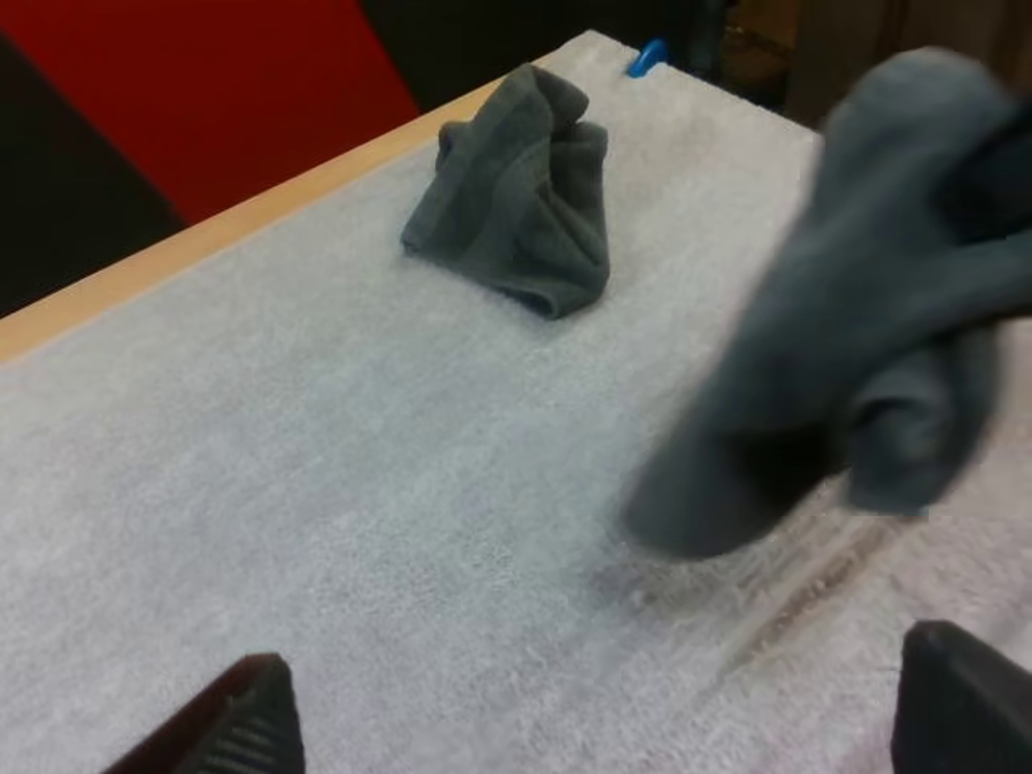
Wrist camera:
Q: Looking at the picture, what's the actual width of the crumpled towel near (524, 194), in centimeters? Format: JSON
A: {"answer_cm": 11.1}
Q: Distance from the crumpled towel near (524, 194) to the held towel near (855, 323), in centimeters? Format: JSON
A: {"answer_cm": 33.7}
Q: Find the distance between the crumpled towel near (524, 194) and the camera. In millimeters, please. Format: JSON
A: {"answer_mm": 560}
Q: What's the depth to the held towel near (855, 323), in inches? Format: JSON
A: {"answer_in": 9.8}
